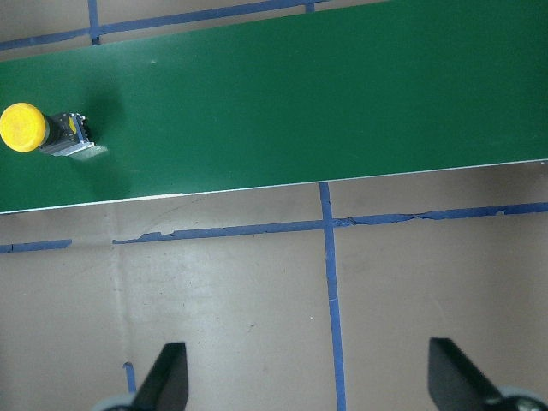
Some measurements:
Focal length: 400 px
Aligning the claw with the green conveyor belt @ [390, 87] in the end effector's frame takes 0.09 m to the right and 0.14 m up.
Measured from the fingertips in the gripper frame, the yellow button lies 0.21 m to the left, 0.10 m up and 0.16 m forward.
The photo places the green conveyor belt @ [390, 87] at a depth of 0.35 m.
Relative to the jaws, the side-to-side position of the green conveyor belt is 0.09 m to the right.
